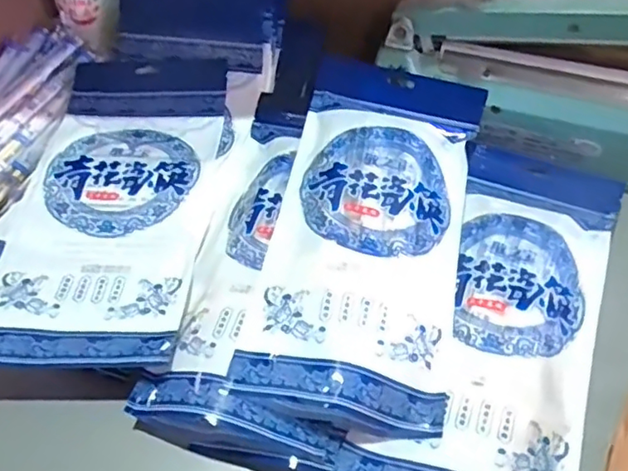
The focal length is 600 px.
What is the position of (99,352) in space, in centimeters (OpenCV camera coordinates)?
(-15.0, 8.2, 42.5)

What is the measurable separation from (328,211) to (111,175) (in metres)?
0.201

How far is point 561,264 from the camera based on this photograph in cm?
44.7

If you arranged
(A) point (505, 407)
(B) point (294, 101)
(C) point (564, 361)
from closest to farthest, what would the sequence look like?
(A) point (505, 407)
(C) point (564, 361)
(B) point (294, 101)

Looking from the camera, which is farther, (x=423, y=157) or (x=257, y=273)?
(x=423, y=157)

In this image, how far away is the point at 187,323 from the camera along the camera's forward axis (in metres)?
0.433

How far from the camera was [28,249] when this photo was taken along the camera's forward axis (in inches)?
19.24

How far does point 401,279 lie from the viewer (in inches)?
16.57

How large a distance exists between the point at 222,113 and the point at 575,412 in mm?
395

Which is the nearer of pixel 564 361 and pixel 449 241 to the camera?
pixel 564 361

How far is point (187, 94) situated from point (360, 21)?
0.180 metres

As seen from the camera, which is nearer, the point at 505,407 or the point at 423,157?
the point at 505,407

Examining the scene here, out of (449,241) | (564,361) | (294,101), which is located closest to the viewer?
(564,361)

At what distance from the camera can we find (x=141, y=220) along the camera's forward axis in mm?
498

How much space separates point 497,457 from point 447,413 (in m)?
0.040

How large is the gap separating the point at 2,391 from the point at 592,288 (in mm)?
443

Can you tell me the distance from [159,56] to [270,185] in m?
0.206

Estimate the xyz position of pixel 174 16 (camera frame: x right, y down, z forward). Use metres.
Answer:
(-0.132, -0.207, 0.572)

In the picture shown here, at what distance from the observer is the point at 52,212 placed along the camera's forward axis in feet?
1.643

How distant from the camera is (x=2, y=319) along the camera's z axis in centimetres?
44.9

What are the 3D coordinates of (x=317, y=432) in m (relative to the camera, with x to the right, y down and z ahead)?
(0.002, 0.127, 0.388)

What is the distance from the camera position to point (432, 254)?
446mm

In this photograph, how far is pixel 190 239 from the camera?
48.9 centimetres
